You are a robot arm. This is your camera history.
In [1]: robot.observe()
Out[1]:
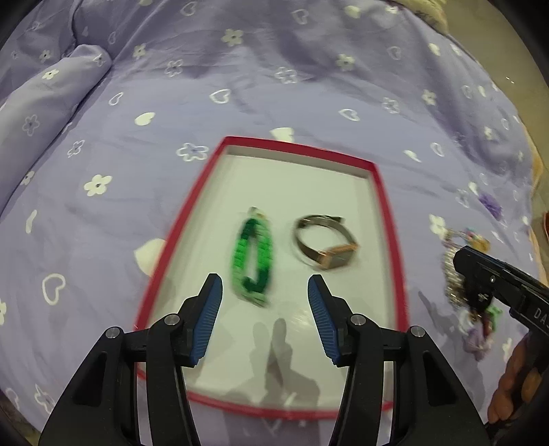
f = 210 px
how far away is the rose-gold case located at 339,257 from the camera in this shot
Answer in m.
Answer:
0.183 m
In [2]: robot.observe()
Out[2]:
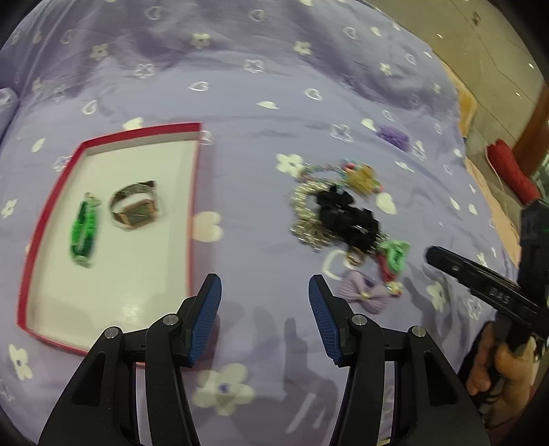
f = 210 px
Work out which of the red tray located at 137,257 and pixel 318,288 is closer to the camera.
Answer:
Pixel 318,288
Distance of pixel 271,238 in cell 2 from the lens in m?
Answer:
0.210 m
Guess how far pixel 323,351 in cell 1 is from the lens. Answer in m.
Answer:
0.147 m
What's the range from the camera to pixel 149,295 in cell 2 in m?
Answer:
0.158 m
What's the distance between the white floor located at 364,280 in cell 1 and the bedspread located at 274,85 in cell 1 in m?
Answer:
0.360 m
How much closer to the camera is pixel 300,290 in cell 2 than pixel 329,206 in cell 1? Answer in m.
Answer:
0.058 m
